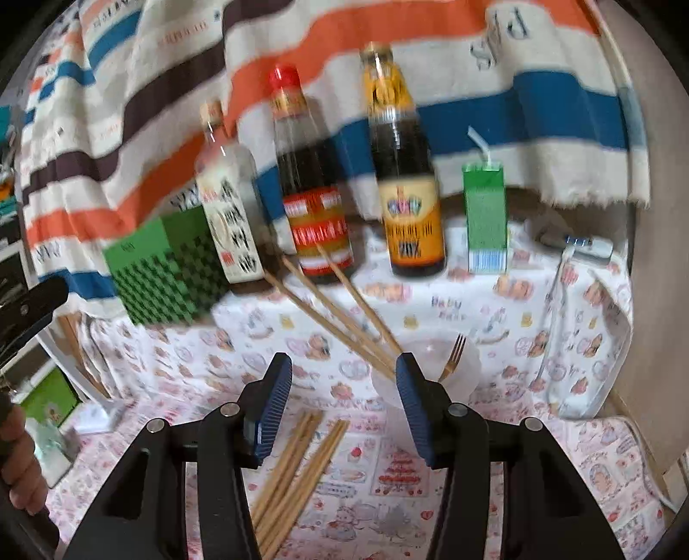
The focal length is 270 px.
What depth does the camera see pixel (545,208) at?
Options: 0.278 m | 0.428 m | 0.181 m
0.278 m
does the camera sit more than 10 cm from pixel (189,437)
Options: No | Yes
No
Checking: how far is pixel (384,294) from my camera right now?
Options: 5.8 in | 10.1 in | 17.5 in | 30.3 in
10.1 in
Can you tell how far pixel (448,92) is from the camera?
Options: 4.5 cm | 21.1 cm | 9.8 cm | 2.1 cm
21.1 cm
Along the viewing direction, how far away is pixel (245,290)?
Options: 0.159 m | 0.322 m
0.322 m
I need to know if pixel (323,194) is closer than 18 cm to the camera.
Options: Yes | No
No
